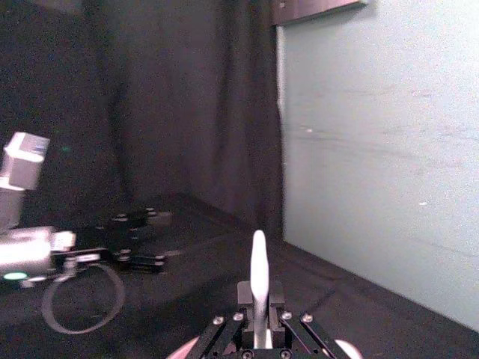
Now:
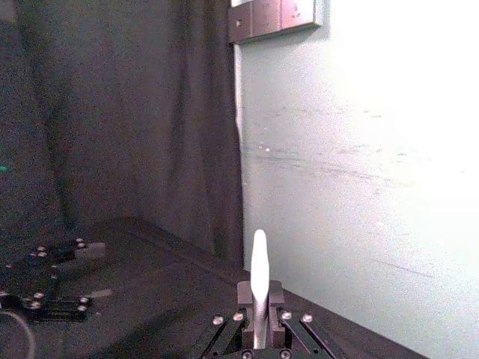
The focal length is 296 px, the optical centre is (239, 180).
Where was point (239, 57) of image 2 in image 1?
[282, 39]
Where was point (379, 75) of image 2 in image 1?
[427, 54]
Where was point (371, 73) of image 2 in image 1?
[419, 52]
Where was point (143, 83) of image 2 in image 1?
[191, 68]
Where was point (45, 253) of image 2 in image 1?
[125, 219]
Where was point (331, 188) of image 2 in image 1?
[373, 168]
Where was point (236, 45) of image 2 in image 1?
[280, 27]
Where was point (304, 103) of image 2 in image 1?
[347, 84]
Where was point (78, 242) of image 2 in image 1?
[148, 211]
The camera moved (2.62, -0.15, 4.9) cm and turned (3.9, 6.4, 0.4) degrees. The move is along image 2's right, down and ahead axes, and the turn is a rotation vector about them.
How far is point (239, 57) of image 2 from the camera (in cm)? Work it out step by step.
Match in image 1: (282, 39)
Lens distortion: small
With the camera's turn undone = (282, 39) rotated by (-3.9, -6.4, -0.4) degrees = (247, 64)
Shift in x = 247 - 239 = 8 px, too small to triangulate
Depth: about 84.7 cm
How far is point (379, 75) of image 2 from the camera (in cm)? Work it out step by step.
Match in image 1: (427, 54)
Lens distortion: small
With the camera's turn undone = (427, 54) rotated by (-3.9, -6.4, -0.4) degrees = (379, 83)
Shift in y = 83 - 75 = 8 px, too small to triangulate
Depth: about 60.7 cm
